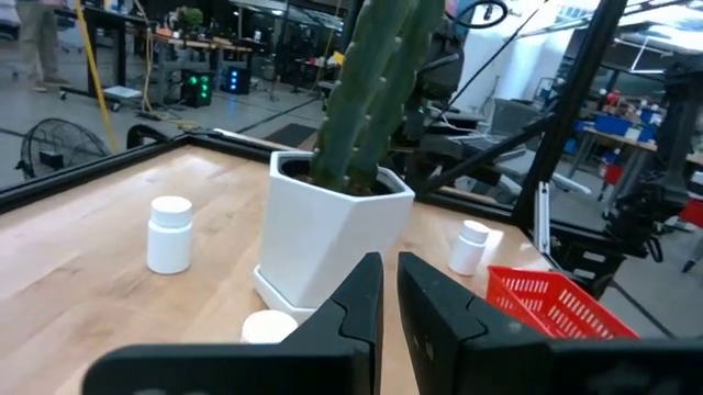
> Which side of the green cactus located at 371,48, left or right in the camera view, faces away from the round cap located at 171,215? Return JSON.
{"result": "right"}
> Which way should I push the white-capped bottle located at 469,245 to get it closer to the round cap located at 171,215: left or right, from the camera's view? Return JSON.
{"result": "left"}
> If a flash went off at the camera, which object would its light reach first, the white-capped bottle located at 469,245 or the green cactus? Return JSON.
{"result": "the green cactus"}
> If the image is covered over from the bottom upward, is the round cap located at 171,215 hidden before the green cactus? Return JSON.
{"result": "yes"}
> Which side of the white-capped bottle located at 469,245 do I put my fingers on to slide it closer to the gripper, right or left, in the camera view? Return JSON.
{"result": "right"}
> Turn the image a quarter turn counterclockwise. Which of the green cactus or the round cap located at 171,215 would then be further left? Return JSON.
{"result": "the green cactus"}
